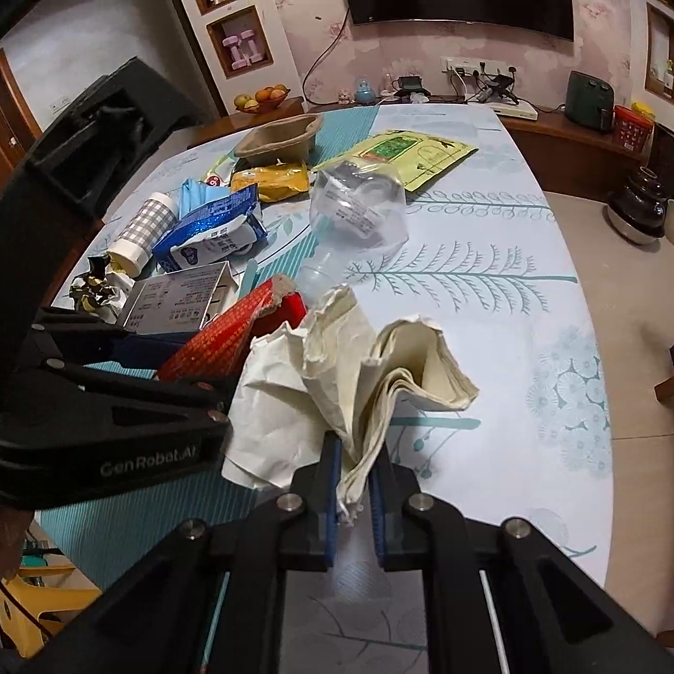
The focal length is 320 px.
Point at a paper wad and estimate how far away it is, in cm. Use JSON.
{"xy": [315, 377], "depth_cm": 10.0}
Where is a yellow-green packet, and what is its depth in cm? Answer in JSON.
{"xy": [419, 155], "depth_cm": 24.7}
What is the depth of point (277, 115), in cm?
104.7
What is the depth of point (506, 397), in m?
0.148
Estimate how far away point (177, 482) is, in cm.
15.8
